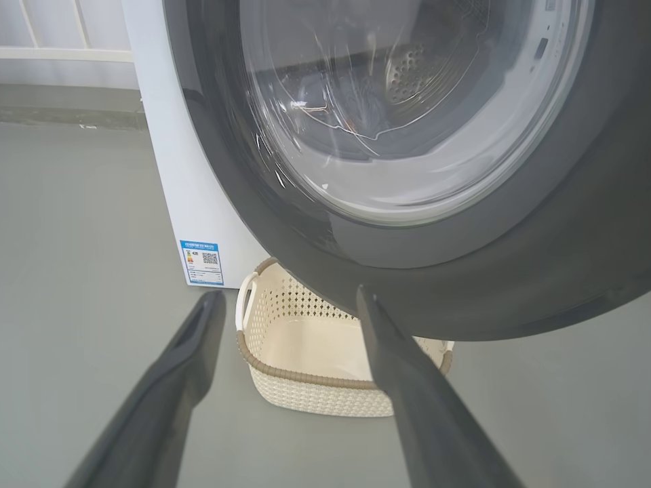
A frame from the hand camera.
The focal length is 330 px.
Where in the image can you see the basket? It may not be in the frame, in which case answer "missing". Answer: <301, 346>
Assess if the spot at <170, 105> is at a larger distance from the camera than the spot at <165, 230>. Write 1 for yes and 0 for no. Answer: 0
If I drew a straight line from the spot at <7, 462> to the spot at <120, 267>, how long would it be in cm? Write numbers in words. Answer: thirty-six centimetres
